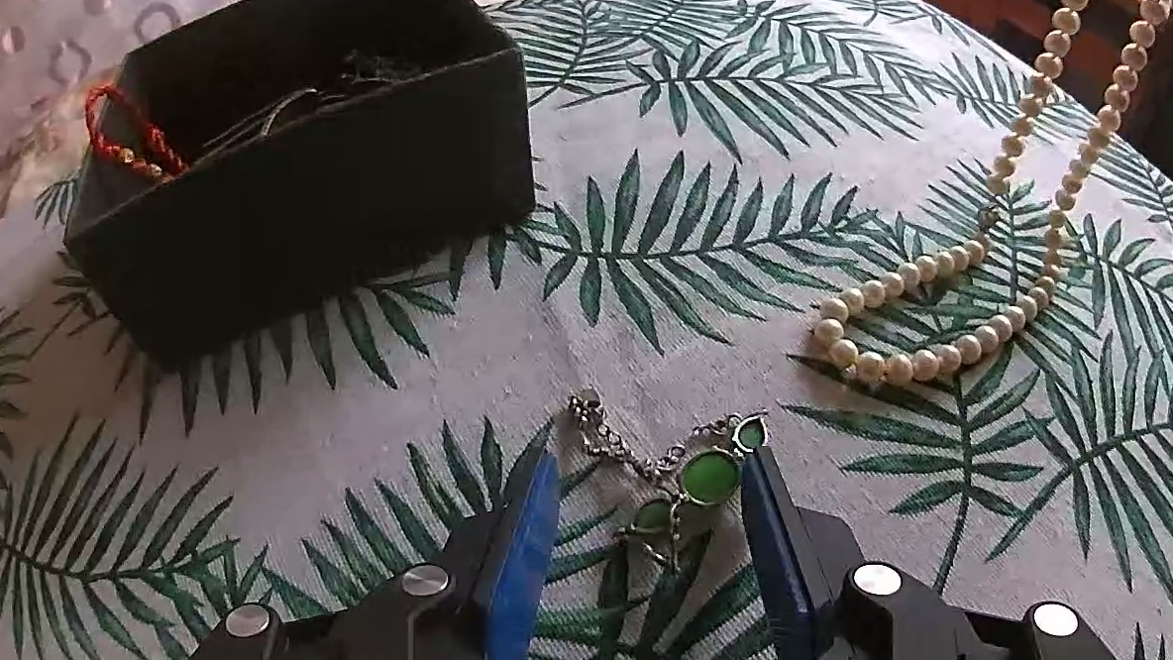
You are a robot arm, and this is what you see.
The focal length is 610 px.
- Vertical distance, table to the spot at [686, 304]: 0 cm
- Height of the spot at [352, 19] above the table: 3 cm
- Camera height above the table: 12 cm
